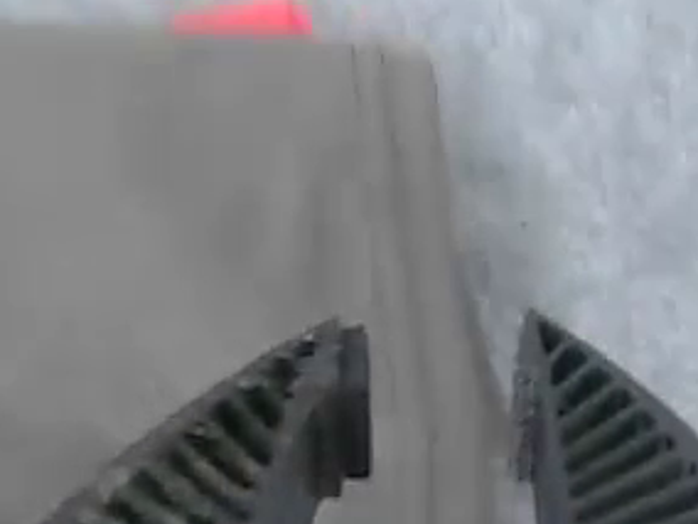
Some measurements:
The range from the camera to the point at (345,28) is 294 mm.
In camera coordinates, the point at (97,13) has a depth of 286 mm.
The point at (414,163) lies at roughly 244 mm from the camera.
